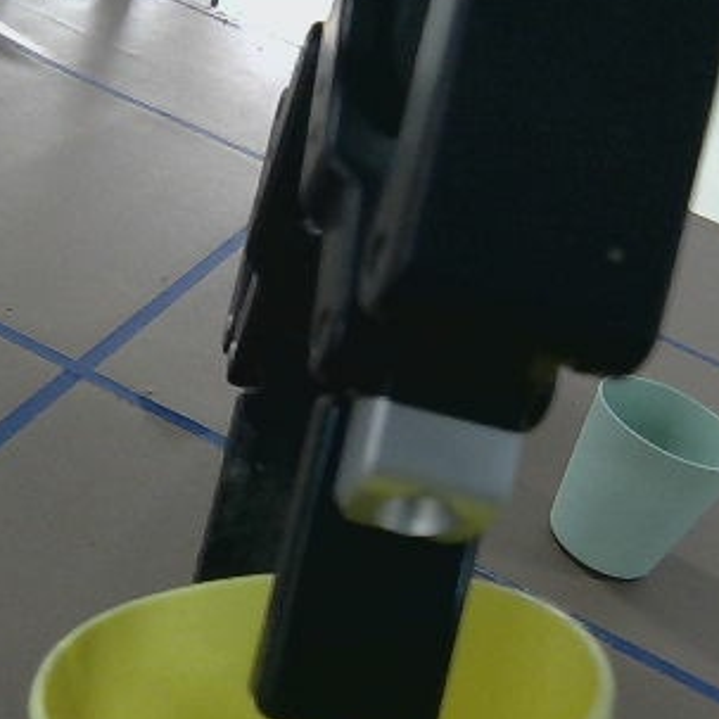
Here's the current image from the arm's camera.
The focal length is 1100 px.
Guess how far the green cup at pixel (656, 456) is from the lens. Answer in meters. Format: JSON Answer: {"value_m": 0.525}
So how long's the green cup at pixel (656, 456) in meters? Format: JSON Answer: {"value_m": 0.104}
